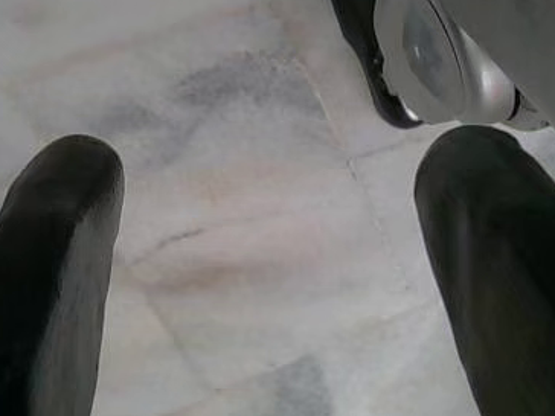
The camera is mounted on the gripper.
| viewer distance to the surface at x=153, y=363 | 0.727 metres |
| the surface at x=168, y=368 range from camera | 0.729 metres |
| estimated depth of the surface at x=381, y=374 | 0.738 metres |
